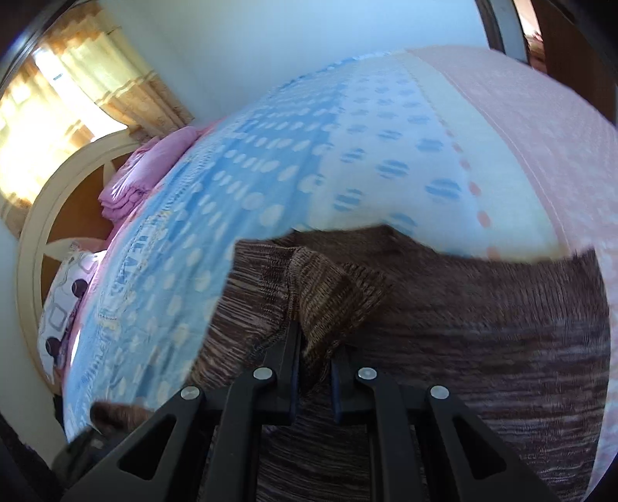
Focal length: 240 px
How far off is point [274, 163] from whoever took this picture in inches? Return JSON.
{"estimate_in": 14.0}
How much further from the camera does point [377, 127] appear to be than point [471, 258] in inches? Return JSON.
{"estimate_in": 6.1}
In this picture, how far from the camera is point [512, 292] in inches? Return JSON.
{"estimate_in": 4.1}
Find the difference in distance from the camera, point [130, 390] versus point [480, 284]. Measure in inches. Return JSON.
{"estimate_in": 4.1}
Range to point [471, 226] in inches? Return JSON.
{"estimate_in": 6.0}
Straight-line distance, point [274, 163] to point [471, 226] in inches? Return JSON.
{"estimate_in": 12.1}
